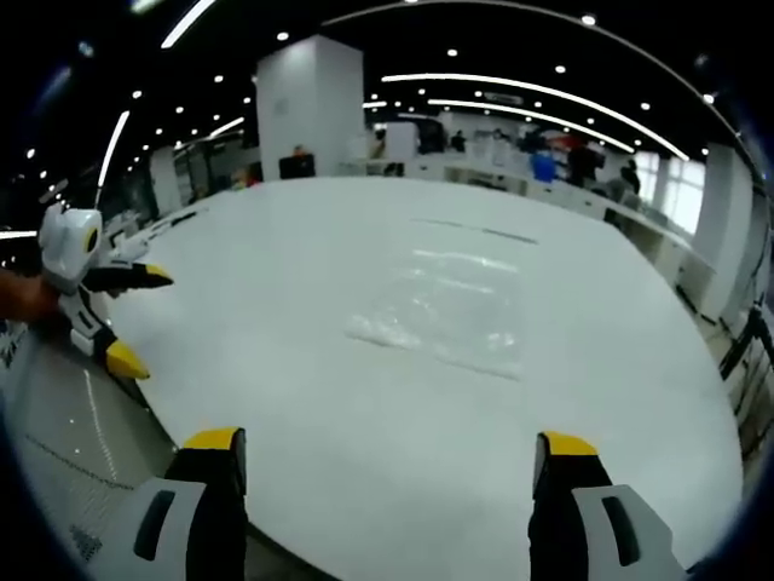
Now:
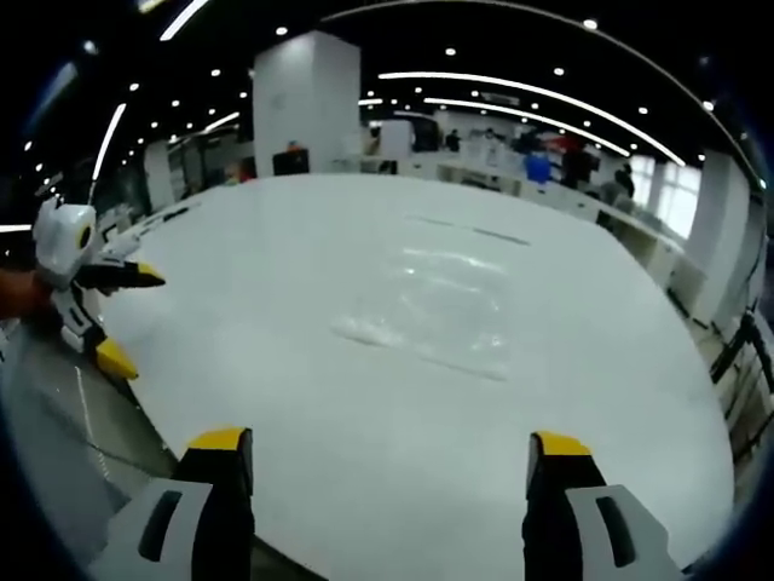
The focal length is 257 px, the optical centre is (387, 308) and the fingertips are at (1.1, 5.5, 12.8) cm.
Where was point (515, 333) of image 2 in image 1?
[526, 333]
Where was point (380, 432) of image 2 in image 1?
[391, 434]
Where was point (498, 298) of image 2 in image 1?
[509, 297]
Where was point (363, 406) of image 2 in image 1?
[374, 407]
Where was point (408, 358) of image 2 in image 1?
[419, 359]
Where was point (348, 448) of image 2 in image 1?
[357, 450]
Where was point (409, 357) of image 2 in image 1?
[421, 357]
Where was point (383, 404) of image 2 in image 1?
[396, 406]
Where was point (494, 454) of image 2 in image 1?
[502, 454]
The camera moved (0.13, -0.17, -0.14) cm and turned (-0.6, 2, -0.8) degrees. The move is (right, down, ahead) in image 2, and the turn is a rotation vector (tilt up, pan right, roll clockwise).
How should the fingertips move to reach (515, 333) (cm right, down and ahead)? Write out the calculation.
In image 1: (526, 333)
Lens distortion: too large to triangulate
Depth by eye ≈ 25.6 cm
Right of the camera ≈ 14.1 cm
Down from the camera ≈ 2.8 cm
Offset = (right, down, depth) - fingertips = (14.1, 2.8, 25.6) - (1.1, 5.5, 12.8) = (13.0, -2.7, 12.8) cm
Between the fingers? no
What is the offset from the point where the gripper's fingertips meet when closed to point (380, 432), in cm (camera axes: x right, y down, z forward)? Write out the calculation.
In image 1: (391, 434)
Lens distortion: small
Without the rotation = (391, 434) rotated by (0.6, -2, 0.8) degrees = (380, 431)
Disparity in y = 431 - 432 = -1 px, too small to triangulate
Depth by eye ≈ 16.9 cm
Right of the camera ≈ -0.5 cm
Down from the camera ≈ 8.9 cm
Offset = (right, down, depth) - fingertips = (-0.5, 8.9, 16.9) - (1.1, 5.5, 12.8) = (-1.6, 3.4, 4.1) cm
Between the fingers? no
